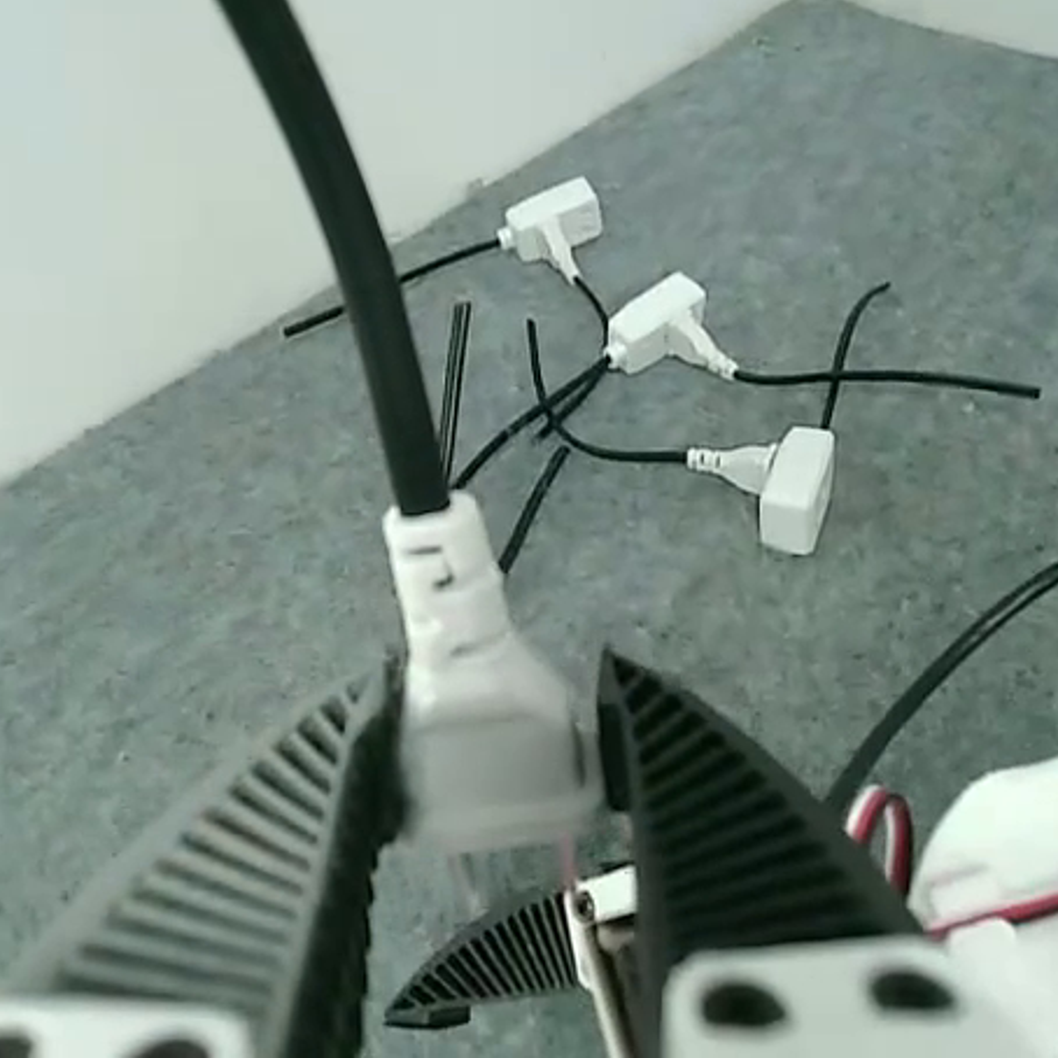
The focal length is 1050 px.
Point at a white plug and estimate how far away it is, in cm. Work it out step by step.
Pixel: (660, 322)
Edge pixels: (670, 354), (674, 273)
Apparent size = sqrt((674 - 670)^2 + (354 - 273)^2) = 81 px
Physical size ≈ 4.0 cm
Depth = focal length * physical size / apparent size = 1050 * 4.0 / 81 = 51.9 cm
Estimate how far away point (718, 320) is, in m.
0.534
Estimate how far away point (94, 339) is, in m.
0.526
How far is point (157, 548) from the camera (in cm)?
47.9
